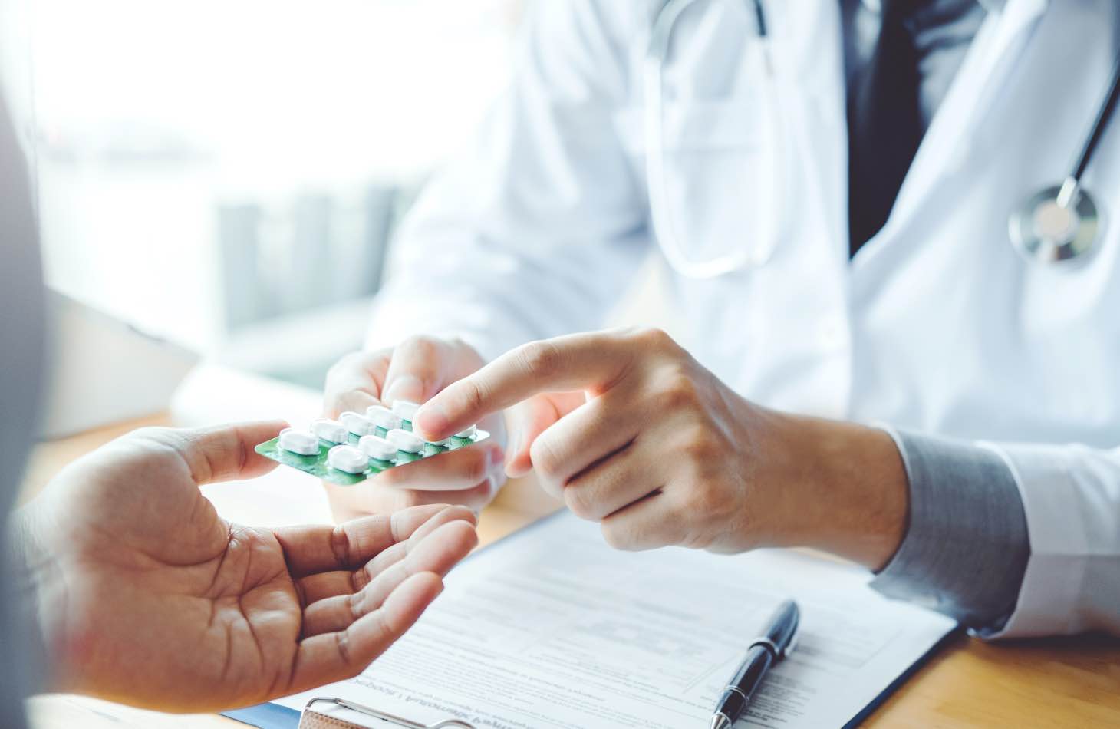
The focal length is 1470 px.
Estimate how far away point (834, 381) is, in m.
0.829
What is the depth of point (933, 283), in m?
0.807
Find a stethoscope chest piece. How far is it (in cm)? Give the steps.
Pixel: (1056, 225)
Opposite edges: (1012, 240), (1097, 211)
Size in pixels = √((1097 - 1012)² + (240 - 211)²) = 90 px
True size ≈ 4.7 cm
Depth = focal length · true size / size in pixels = 1470 · 4.7 / 90 = 76.8 cm
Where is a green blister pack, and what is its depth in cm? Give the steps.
Pixel: (357, 446)
Opposite edges: (257, 451), (487, 436)
Size in pixels = √((487 - 257)² + (451 - 436)²) = 230 px
True size ≈ 9.1 cm
Depth = focal length · true size / size in pixels = 1470 · 9.1 / 230 = 58.2 cm
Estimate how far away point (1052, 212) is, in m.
0.768
